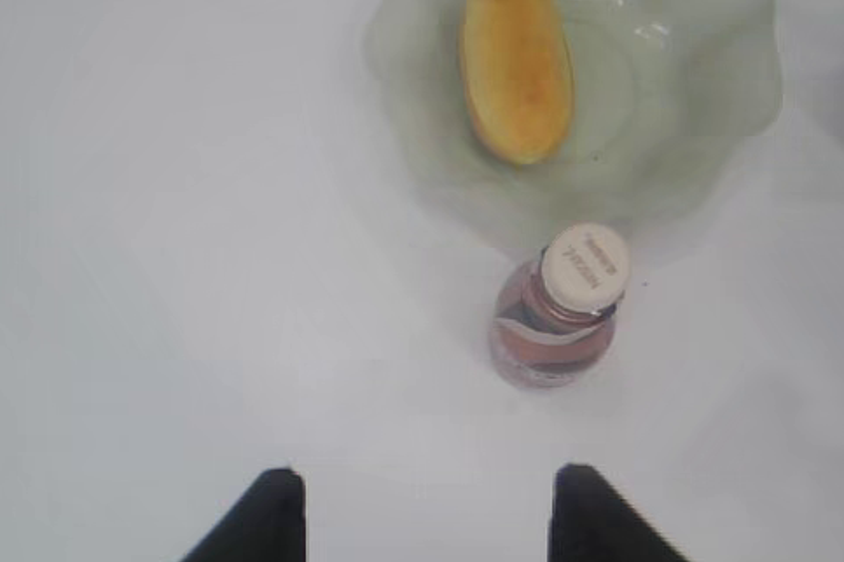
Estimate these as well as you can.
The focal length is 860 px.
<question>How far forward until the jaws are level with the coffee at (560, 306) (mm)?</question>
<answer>Around 203 millimeters.</answer>
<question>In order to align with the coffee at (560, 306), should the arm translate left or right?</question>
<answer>Right.</answer>
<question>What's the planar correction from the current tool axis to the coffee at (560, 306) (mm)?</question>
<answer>Right: 53 millimeters; down: 46 millimeters.</answer>
